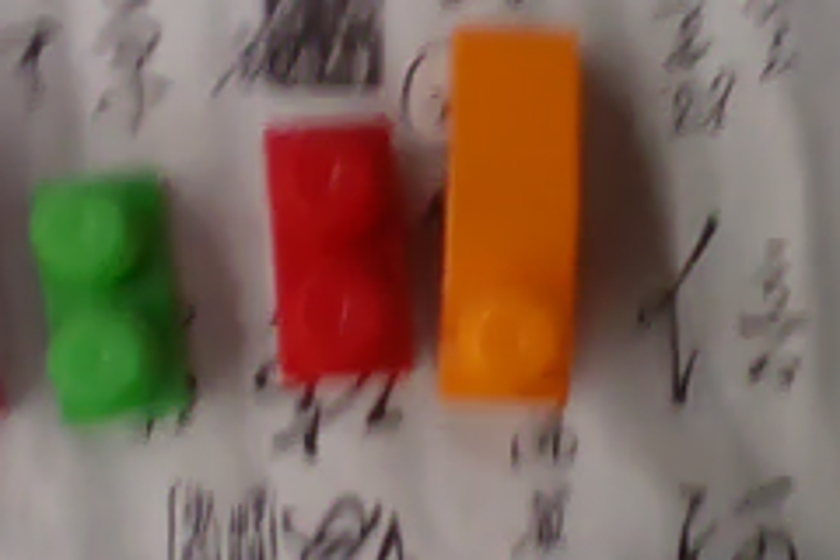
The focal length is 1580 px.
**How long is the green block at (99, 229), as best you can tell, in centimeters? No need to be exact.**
6 cm

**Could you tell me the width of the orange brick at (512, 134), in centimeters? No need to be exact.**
3 cm

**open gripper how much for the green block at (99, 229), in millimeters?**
32 mm

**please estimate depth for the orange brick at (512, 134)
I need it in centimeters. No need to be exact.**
38 cm

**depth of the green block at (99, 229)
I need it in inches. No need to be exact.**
14 in

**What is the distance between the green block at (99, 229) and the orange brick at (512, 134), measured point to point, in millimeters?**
100 mm

